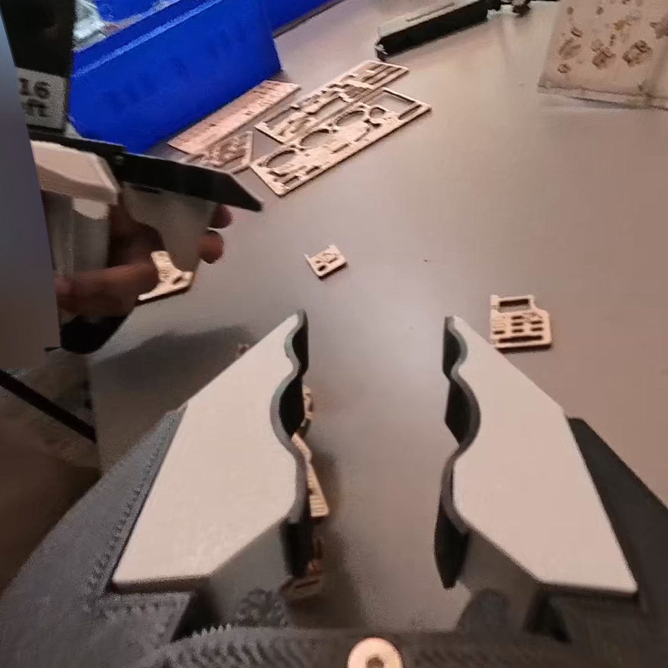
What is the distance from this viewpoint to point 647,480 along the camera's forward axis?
15.3 cm

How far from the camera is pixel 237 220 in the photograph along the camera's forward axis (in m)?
0.414

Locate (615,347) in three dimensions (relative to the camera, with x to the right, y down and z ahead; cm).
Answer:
(12.9, 0.6, 19.4)

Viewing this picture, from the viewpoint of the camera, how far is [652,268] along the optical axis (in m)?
0.214

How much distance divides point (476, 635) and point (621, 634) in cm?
2.0

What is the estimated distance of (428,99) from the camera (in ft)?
1.455

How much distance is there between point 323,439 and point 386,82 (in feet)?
1.428

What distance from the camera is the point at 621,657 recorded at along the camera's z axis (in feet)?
0.161

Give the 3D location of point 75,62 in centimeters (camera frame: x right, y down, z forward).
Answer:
(-35.9, -38.1, 69.9)

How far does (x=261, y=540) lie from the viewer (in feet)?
0.221

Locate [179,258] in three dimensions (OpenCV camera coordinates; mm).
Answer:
(-88, -43, 276)

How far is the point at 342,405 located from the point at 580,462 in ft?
0.530

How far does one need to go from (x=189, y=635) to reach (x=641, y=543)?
65mm

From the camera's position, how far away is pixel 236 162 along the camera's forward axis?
50.6 cm

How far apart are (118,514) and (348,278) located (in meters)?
0.241

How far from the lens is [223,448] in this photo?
85 mm

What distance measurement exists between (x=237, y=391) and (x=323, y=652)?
59 millimetres

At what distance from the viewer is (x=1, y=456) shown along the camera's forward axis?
0.817ft
